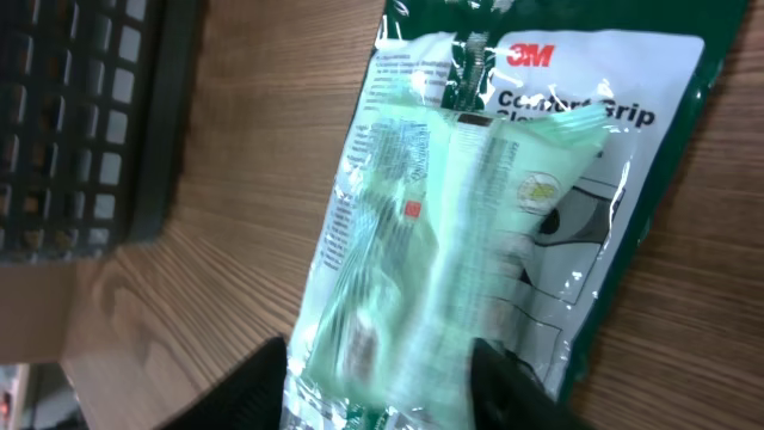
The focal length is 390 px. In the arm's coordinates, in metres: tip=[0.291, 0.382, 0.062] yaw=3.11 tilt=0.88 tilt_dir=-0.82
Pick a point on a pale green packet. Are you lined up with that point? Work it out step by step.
Pale green packet: pixel (466, 174)
Going straight down, the gripper lands at: (451, 338)
Offset right in the image ≈ 0.010 m
Offset up in the image ≈ 0.049 m
Image right, in the arm's axes = (cos(yaw), sin(yaw)) = (cos(3.11), sin(3.11)) = (-1.000, 0.032)
Image up, in the arm's axes = (-sin(yaw), cos(yaw)) = (-0.032, -1.000)
Move = offset right × image right + offset up × image up = 0.010 × (-1.000, 0.032) + 0.049 × (-0.032, -1.000) = (-0.012, -0.049) m
Goal = tip + move = (0.291, 0.382) + (-0.012, -0.049) = (0.279, 0.333) m
Distance to move = √((-0.012)² + (-0.049)²) = 0.050 m
Lined up (within 0.02 m)? 0.050 ≥ 0.02, so no
